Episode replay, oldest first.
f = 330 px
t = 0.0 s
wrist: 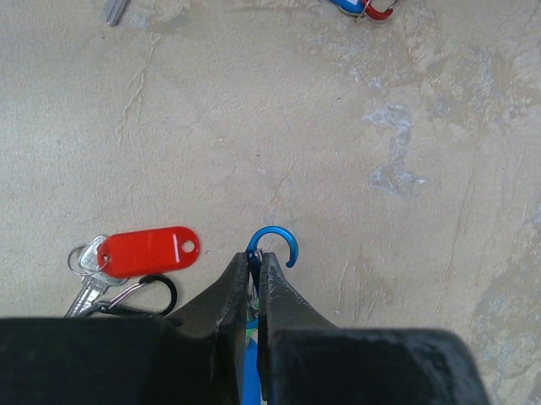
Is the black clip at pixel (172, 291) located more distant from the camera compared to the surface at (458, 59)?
No.
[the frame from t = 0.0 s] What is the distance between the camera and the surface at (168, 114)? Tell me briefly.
About 174 millimeters from the camera.
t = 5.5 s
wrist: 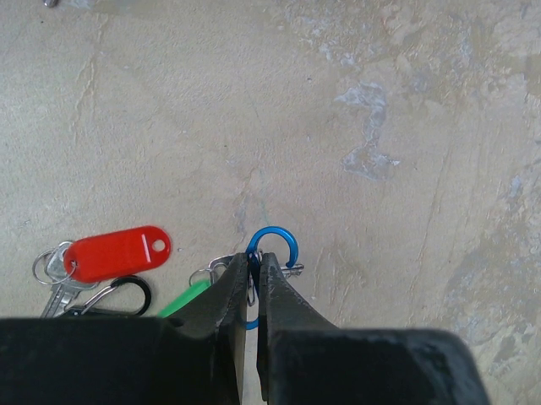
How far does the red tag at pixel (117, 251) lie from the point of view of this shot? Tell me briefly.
Around 160 millimeters.
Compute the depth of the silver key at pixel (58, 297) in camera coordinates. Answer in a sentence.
I'd say 157 millimeters.
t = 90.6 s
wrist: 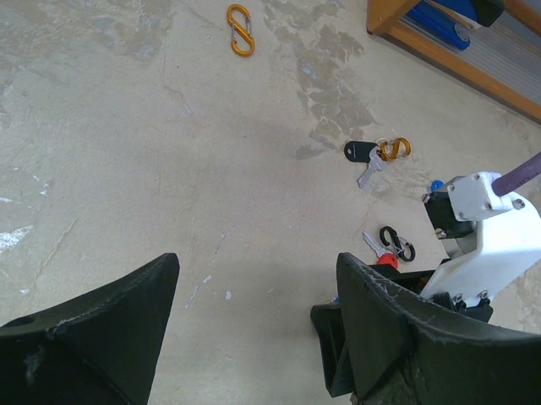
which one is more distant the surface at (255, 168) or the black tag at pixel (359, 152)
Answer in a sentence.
It would be the black tag at pixel (359, 152).
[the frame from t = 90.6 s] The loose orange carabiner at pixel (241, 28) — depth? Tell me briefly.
Approximately 305 millimeters.
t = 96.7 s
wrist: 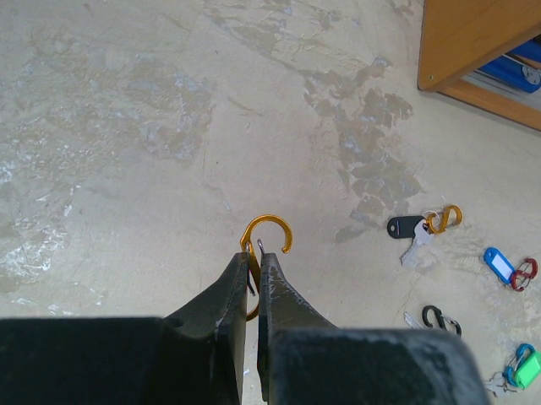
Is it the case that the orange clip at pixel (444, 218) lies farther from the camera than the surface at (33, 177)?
Yes.
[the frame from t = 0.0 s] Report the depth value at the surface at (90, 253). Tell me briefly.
Somewhere near 161 millimeters.
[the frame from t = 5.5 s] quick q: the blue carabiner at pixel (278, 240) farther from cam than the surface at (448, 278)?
No.
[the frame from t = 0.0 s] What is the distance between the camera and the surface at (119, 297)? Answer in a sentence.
The camera is 162 millimeters from the surface at (119, 297).
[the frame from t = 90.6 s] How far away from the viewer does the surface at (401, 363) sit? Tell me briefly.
Roughly 74 millimeters.
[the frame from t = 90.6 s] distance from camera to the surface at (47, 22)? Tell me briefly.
Depth: 238 millimeters.
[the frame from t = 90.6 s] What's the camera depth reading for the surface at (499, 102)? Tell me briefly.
Close to 489 millimeters.
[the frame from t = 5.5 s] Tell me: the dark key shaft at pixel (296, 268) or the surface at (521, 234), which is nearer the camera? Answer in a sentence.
The dark key shaft at pixel (296, 268) is the nearer one.
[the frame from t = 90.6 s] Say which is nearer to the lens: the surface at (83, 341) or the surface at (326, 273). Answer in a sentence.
The surface at (83, 341) is the nearer one.
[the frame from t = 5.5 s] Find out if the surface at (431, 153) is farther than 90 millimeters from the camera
Yes.
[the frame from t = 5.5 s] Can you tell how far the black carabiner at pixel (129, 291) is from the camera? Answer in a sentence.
Its depth is about 165 millimeters.
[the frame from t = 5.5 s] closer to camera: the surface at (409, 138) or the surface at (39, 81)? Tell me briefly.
The surface at (39, 81).
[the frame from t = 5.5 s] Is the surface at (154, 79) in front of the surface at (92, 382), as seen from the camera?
No.
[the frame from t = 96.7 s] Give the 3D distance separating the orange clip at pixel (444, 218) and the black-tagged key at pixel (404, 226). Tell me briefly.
~52 millimeters
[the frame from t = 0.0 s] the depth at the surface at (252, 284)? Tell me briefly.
116 millimeters.
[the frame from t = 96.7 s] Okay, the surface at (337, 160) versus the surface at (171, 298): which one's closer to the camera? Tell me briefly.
Looks like the surface at (171, 298).
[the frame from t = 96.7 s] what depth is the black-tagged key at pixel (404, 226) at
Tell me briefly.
Close to 331 millimeters.
